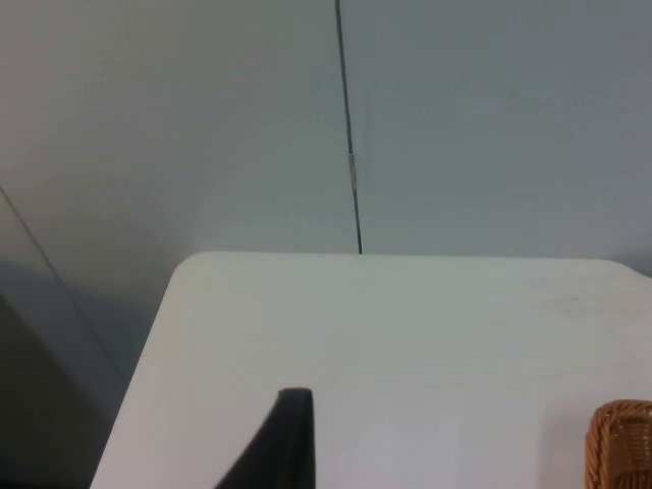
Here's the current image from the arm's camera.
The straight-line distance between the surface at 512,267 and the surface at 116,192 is 43.8 cm.
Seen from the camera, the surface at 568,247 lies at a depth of 67.1 cm.
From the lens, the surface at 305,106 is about 56.9 cm away.
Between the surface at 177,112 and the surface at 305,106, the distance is 12.2 cm.
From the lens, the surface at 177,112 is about 58.9 cm away.
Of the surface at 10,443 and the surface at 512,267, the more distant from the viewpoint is the surface at 10,443.
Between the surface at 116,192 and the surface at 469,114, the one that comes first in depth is the surface at 469,114.
